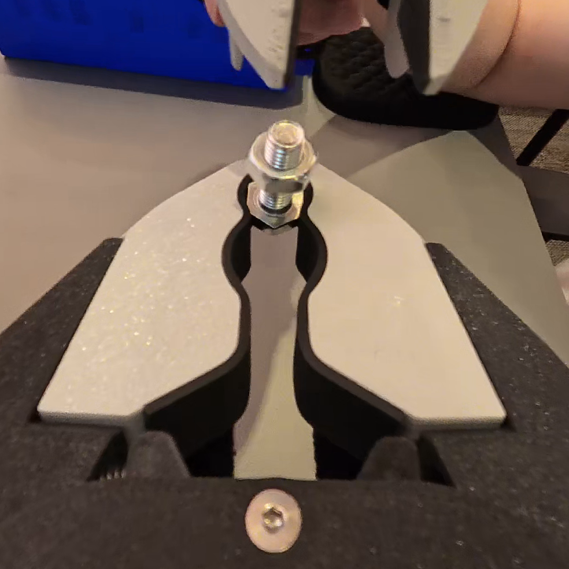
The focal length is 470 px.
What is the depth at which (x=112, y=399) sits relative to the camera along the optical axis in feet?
0.227

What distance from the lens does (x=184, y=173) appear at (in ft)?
1.203

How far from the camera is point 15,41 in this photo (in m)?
0.371

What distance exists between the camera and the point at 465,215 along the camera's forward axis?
385 millimetres

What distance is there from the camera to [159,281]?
0.282ft

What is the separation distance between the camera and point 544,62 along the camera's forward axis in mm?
345

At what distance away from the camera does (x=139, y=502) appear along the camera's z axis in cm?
5.6

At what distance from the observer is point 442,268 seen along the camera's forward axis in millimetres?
91

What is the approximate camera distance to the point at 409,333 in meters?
0.079
